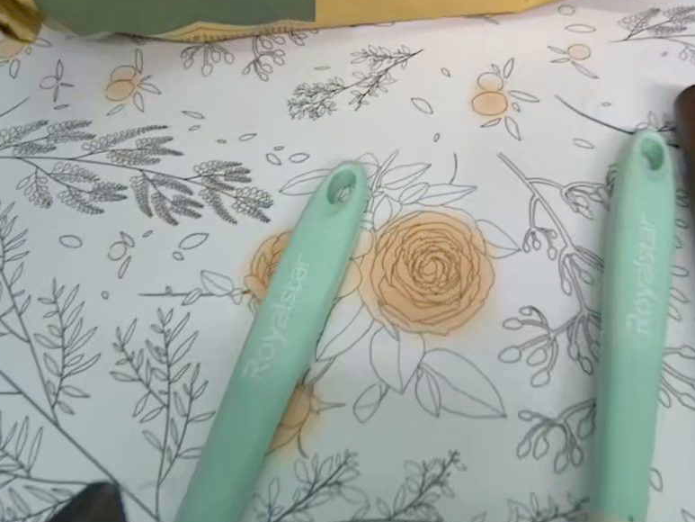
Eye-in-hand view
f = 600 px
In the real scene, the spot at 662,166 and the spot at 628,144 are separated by 1.9 cm, point to point.
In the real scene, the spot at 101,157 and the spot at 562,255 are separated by 16.0 cm, point to point.
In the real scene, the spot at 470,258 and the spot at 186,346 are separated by 8.6 cm, point to point.
